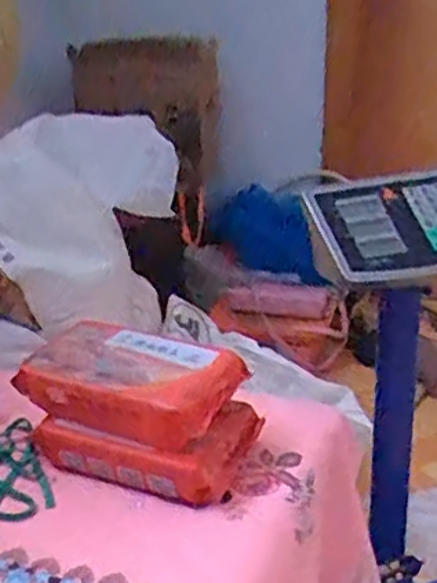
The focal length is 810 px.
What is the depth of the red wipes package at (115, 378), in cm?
75.5
